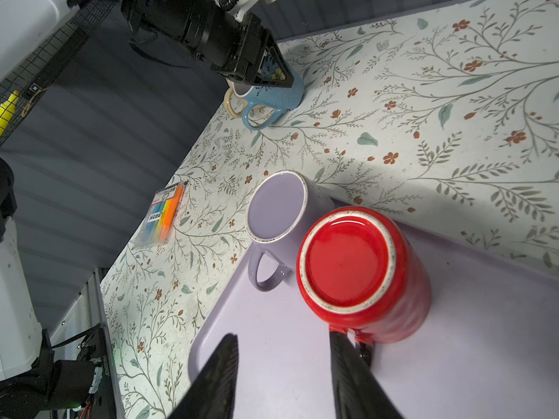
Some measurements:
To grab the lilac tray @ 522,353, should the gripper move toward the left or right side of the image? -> right
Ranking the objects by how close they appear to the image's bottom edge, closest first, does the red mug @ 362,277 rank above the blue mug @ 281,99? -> yes
